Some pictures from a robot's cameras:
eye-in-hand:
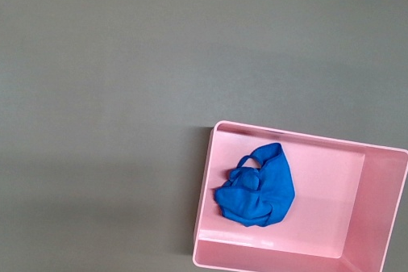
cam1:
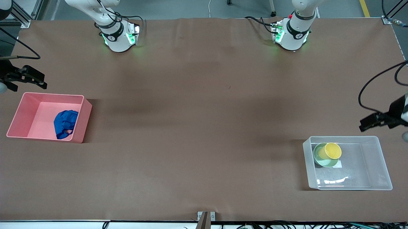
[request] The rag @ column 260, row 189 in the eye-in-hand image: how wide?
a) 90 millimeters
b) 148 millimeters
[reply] b) 148 millimeters
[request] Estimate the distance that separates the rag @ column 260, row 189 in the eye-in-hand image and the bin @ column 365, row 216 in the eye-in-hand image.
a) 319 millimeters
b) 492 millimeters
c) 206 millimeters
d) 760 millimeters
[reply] c) 206 millimeters
